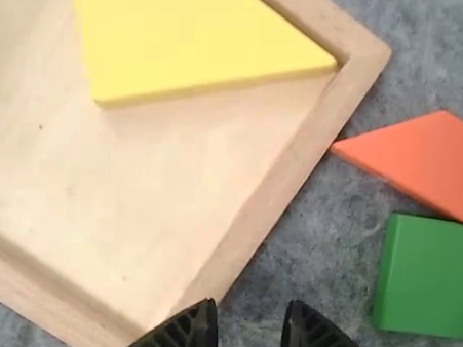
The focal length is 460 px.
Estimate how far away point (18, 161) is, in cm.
13.4
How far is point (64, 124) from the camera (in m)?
0.134
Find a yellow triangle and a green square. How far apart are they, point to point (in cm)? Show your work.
Yellow triangle: pixel (194, 42), depth ≈ 12.8 cm
Green square: pixel (438, 276), depth ≈ 14.1 cm
Difference in the image plane ≈ 9.8 cm
Depth difference = 14.1 − 12.8 = 1.3 cm
Straight-line distance = √(difference in the image plane² + depth difference²) = √(9.8² + 1.3²) = 9.9 cm
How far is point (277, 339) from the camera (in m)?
0.147
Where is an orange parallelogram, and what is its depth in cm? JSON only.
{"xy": [450, 165], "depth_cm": 13.8}
